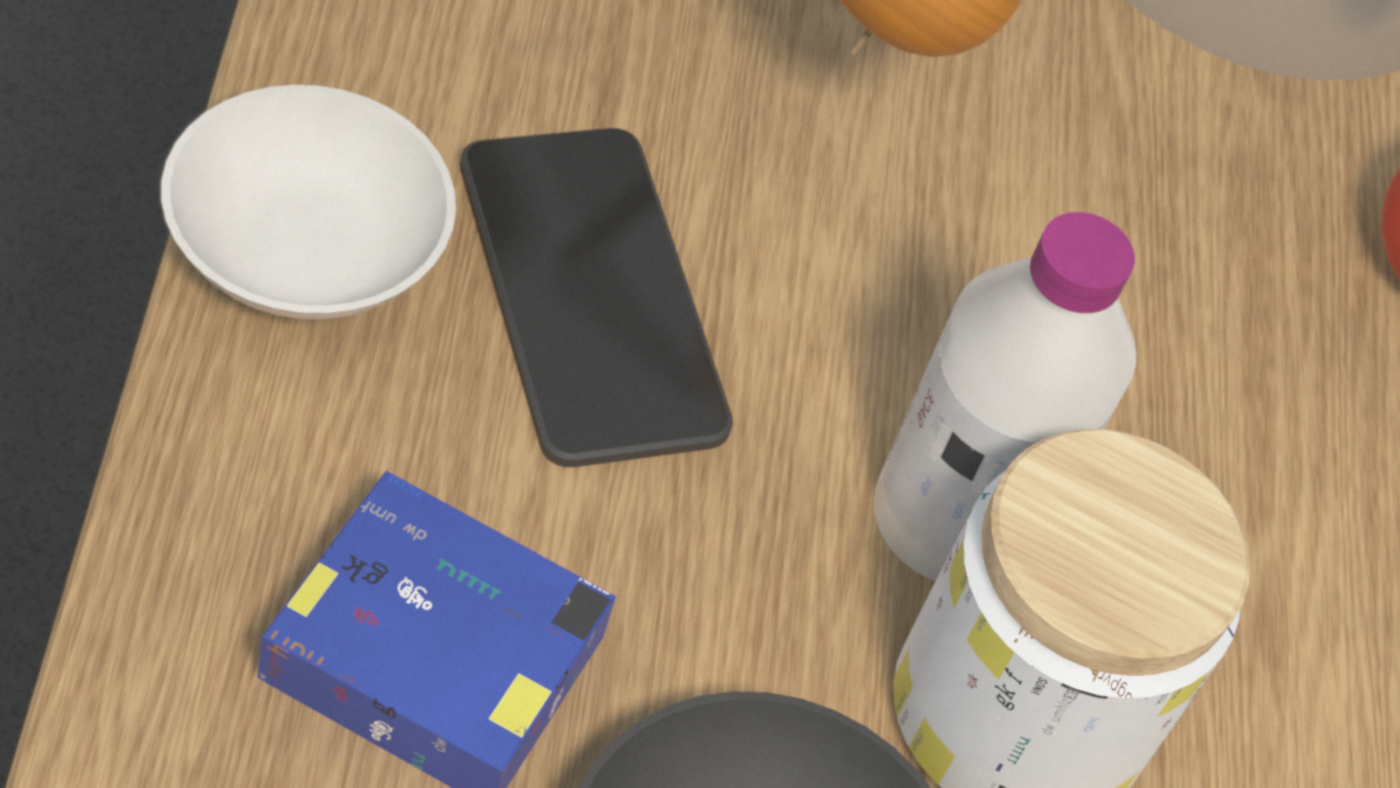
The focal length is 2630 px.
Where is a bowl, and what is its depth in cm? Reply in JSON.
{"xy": [308, 201], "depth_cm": 95.5}
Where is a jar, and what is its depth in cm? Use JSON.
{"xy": [1072, 617], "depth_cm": 77.8}
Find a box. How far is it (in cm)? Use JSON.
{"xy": [435, 637], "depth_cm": 83.3}
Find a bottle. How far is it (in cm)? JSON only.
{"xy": [1009, 381], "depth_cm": 82.9}
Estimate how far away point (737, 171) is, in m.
1.01
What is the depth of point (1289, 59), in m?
1.08
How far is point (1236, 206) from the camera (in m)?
1.05
